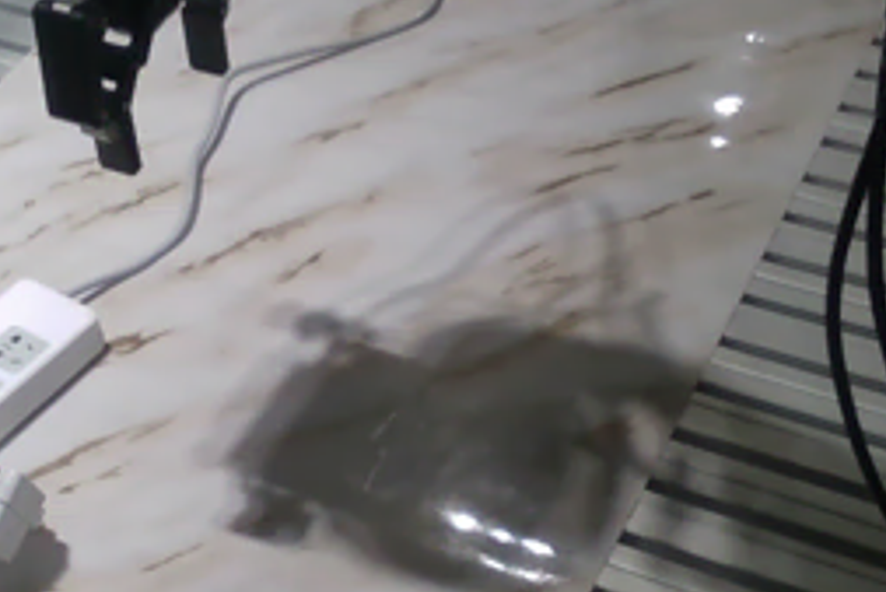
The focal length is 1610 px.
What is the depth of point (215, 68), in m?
0.864
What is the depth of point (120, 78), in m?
0.771
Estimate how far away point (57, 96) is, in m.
0.763
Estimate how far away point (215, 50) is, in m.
0.855
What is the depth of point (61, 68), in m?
0.747
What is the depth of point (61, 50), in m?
0.747
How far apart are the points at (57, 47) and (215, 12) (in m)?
0.125
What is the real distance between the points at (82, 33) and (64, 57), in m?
0.019
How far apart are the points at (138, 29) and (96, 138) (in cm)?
6.1
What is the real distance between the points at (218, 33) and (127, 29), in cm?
8.4
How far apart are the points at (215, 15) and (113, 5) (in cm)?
9.9
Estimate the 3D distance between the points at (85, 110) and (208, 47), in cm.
12.2
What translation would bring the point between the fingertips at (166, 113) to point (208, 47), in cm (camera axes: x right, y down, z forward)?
2.1, -3.8, 1.2
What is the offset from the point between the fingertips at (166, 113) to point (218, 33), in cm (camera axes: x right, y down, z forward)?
2.7, -4.3, 0.2
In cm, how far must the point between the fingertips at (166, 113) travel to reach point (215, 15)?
5.7
